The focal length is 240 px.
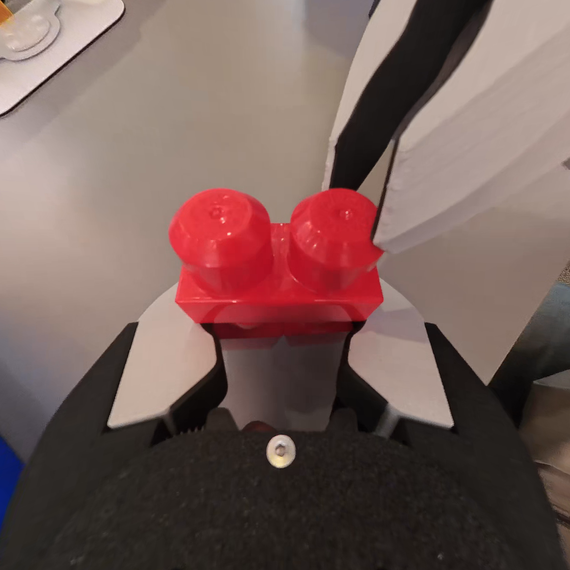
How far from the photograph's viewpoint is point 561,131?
0.112 feet

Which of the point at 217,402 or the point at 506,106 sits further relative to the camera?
the point at 217,402

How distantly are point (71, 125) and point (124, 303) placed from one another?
230mm

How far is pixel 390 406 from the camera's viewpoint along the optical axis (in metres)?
0.06

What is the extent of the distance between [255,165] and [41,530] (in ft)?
0.75

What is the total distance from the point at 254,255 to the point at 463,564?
2.58 inches

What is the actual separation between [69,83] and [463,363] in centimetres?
46.2

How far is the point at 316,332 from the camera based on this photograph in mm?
107

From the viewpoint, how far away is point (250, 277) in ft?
0.22

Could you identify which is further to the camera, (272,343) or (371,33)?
(272,343)

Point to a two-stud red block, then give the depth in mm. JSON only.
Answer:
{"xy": [277, 271], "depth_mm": 73}

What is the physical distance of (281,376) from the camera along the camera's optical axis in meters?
0.16

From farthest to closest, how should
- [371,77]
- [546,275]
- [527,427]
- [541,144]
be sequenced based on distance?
[527,427] > [546,275] > [371,77] > [541,144]

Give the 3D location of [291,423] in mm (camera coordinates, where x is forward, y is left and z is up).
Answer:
(153, -4, -89)

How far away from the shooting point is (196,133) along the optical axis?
0.771ft

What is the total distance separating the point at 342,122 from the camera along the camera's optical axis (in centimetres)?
6.7

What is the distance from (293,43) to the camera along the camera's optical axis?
251mm

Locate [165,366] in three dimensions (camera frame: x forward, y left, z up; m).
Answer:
(0.071, 0.035, -0.024)

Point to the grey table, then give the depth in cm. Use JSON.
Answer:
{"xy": [185, 123], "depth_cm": 24.1}
